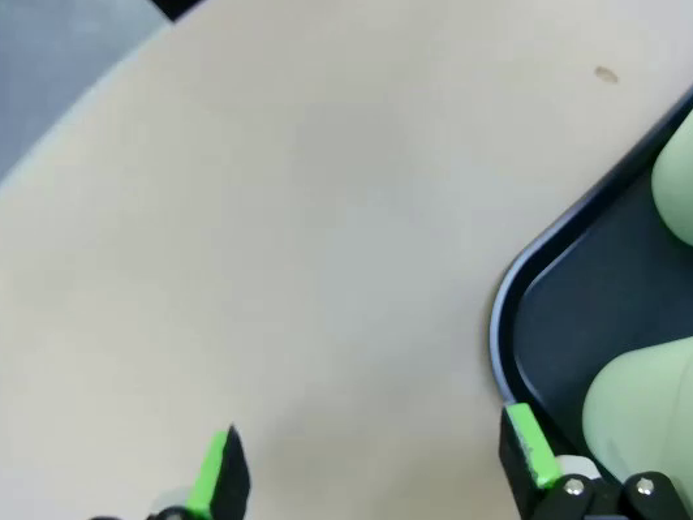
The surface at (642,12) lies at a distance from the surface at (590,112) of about ten centimetres.
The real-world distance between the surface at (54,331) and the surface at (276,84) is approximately twenty-three centimetres.
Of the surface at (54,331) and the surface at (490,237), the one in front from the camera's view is the surface at (490,237).
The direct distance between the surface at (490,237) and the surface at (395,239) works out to five centimetres.
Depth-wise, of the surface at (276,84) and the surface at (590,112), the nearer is the surface at (590,112).
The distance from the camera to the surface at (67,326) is twenty-eight centimetres.
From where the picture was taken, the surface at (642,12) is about twenty-five centimetres away.
